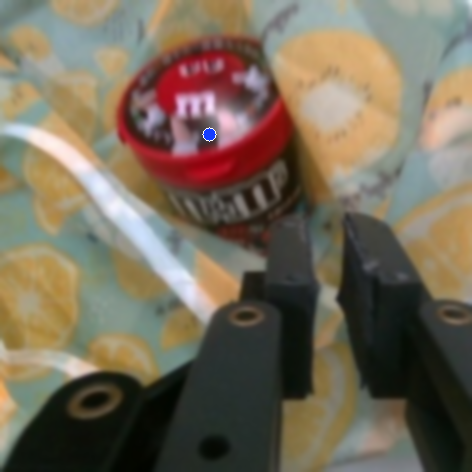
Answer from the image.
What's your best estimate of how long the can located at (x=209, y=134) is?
Approximately 8.2 centimetres.

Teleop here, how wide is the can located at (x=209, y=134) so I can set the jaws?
Approximately 5.2 centimetres.

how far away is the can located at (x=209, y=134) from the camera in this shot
Approximately 14.0 centimetres.

